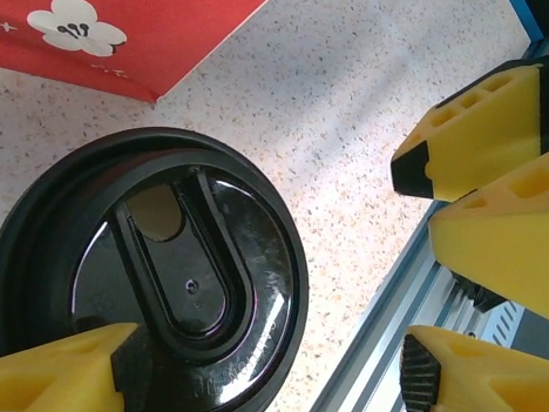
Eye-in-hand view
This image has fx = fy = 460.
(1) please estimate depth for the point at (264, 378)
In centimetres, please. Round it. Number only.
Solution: 13
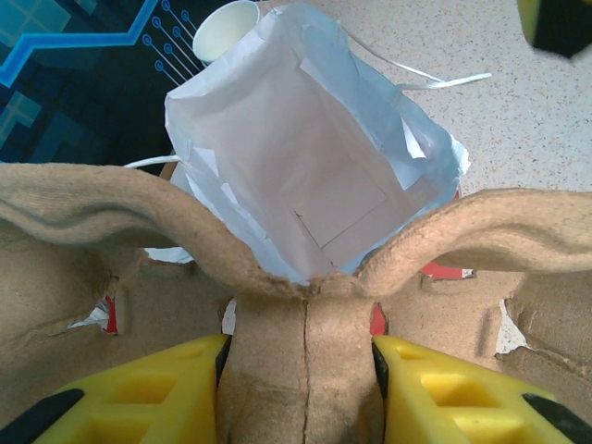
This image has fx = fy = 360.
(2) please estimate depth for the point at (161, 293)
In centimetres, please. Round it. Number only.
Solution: 10
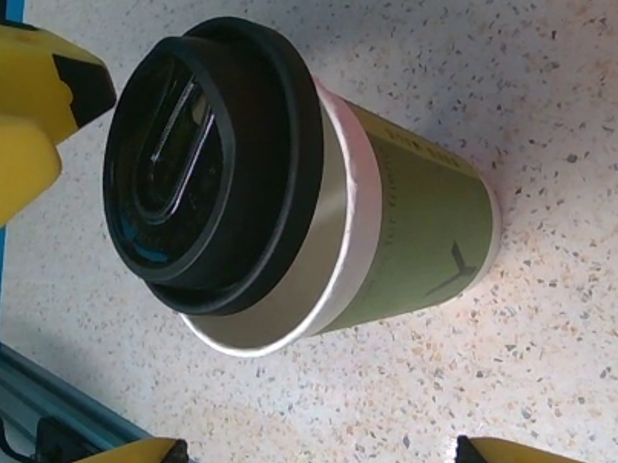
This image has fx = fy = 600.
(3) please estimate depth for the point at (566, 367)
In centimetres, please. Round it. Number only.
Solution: 22
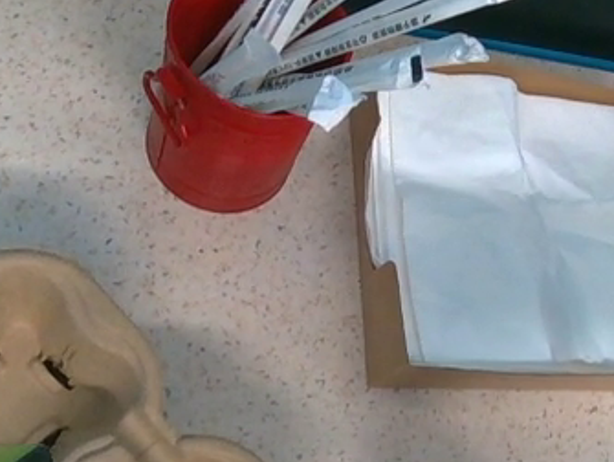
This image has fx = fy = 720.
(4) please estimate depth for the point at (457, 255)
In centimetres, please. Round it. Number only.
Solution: 42
